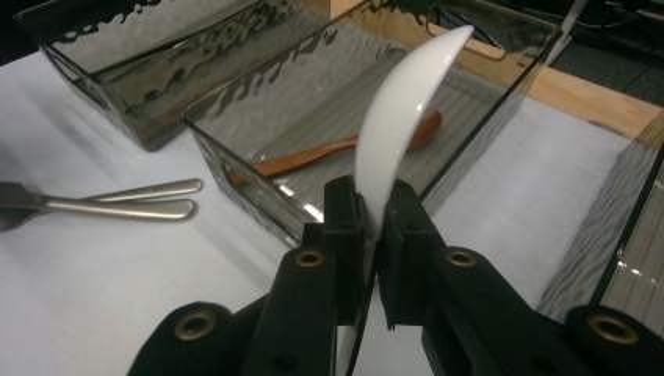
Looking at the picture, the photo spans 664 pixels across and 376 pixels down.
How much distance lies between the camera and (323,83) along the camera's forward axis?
0.320 m

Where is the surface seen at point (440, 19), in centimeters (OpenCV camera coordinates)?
(11.0, -16.9, 34.0)

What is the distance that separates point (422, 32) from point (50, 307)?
0.392m

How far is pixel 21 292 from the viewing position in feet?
0.750

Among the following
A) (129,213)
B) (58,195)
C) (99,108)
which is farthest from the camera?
(99,108)

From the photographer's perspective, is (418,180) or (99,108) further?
(99,108)

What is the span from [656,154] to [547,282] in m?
0.099

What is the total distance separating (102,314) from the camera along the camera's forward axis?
8.62 inches

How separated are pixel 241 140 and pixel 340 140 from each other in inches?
3.15

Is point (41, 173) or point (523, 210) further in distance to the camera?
point (41, 173)

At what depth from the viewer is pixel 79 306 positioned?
0.730ft

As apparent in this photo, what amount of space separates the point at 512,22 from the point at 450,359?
1.021 ft

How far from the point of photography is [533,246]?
0.242 m

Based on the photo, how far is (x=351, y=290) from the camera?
3.03 inches

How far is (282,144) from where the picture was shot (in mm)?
302

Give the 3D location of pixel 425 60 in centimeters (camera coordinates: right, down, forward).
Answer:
(2.8, -3.8, 10.3)

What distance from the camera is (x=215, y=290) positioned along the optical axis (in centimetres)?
22.7
